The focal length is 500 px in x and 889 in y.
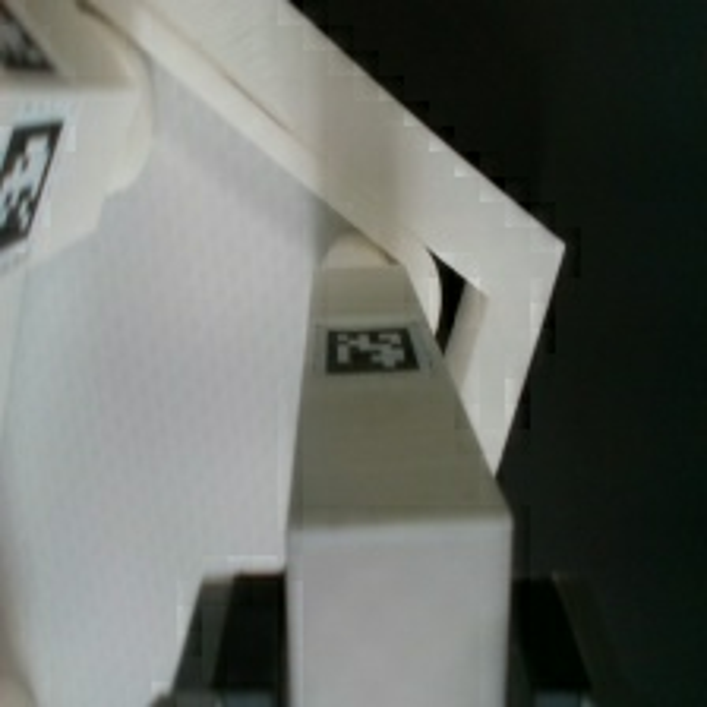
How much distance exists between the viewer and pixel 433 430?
8.6 centimetres

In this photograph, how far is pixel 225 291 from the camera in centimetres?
20.1

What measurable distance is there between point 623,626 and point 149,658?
216 mm

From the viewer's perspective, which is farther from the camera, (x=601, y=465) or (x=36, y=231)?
(x=601, y=465)

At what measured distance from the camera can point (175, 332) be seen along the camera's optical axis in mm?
203

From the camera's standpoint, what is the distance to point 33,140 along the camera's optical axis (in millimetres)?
114

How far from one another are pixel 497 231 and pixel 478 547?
113mm

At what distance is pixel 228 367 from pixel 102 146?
0.071 meters

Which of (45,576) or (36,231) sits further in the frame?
(45,576)

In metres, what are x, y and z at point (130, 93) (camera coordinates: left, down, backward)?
(0.072, -0.045, -0.159)

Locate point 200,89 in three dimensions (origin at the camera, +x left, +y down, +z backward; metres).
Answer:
(0.052, -0.048, -0.165)

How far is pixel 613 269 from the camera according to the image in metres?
0.207

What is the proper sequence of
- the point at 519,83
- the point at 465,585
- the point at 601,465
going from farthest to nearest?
the point at 601,465 → the point at 519,83 → the point at 465,585

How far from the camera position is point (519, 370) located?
18.1cm

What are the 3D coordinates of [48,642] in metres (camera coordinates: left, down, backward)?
(0.136, 0.073, -0.220)

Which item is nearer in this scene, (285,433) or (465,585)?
(465,585)

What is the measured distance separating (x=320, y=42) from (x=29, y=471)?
0.518ft

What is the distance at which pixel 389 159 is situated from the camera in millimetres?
169

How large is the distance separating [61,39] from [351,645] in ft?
0.398

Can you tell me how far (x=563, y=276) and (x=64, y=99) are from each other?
17.8 cm

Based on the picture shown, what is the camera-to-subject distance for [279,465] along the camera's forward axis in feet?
0.696

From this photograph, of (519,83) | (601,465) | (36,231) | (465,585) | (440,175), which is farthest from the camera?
(601,465)

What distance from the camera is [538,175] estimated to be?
0.657 feet
